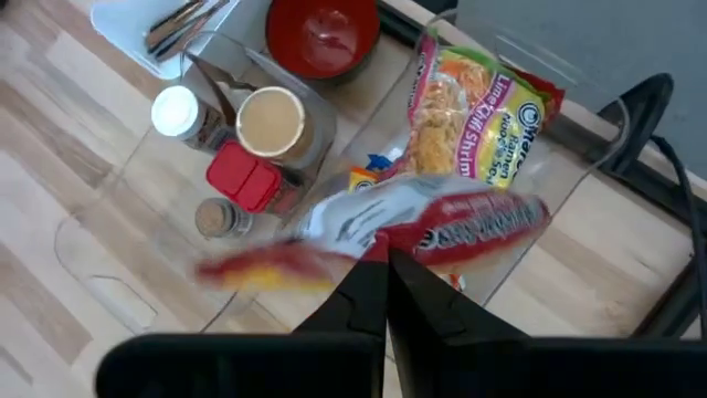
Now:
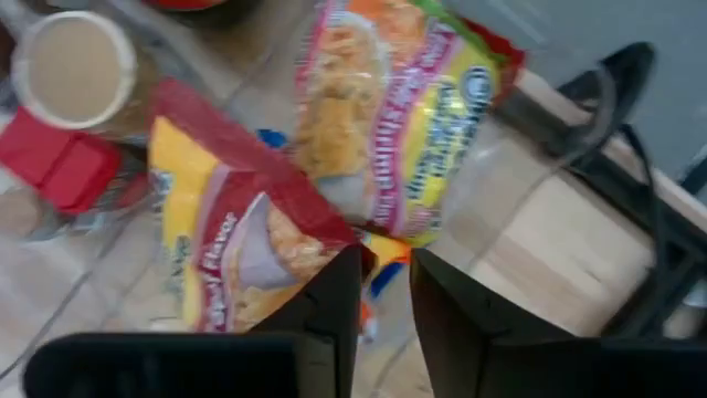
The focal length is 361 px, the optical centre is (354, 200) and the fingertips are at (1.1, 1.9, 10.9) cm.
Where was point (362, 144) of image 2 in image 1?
[452, 155]
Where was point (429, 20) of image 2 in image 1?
[494, 73]
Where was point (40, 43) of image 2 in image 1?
[250, 106]
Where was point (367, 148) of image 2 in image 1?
[455, 158]
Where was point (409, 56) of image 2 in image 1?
[480, 98]
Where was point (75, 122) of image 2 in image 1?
[269, 152]
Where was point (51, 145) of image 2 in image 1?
[241, 169]
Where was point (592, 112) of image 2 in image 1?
[620, 128]
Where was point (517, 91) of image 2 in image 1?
[560, 117]
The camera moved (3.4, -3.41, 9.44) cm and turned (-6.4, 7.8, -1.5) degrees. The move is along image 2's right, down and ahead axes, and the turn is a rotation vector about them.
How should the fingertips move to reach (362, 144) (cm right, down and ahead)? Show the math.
In image 1: (452, 155)
Lens distortion: small
With the camera's turn undone = (452, 155) rotated by (6.4, -7.8, 1.5) degrees = (404, 117)
Disparity in x = 404 − 362 = 42 px
Pixels from centre = 404 − 354 = 50 px
Depth = (focal length × move right − pixels from centre × move ahead) / disparity = (361 × 3.4 − 50 × 9.44) / 42 = (1227.4 − 472) / 42 = 755.4 / 42 = 18.0 cm
Right of the camera = (x − centre x) × depth / focal length = (362 − 354) × 18.0 / 361 = 0.4 cm
Down from the camera = (y − centre y) × depth / focal length = (144 − 200) × 18.0 / 361 = -2.8 cm
From the fingertips = (right, down, depth) − fingertips = (0.4, -2.8, 18.0) − (1.1, 1.9, 10.9) = (-0.7, -4.7, 7.1) cm
If I closed now, would that point be between the fingertips? no
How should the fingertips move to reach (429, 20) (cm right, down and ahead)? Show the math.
In image 1: (494, 73)
Lens distortion: small, but the point shifts too little to triangulate reliably
Estimated depth ≈ 19.6 cm
Right of the camera = (x − centre x) × depth / focal length = (429 − 354) × 19.6 / 361 = 4.1 cm
Down from the camera = (y − centre y) × depth / focal length = (20 − 200) × 19.6 / 361 = -9.8 cm
From the fingertips = (right, down, depth) − fingertips = (4.1, -9.8, 19.6) − (1.1, 1.9, 10.9) = (3.0, -11.7, 8.7) cm
If I closed now, would that point be between the fingertips? no
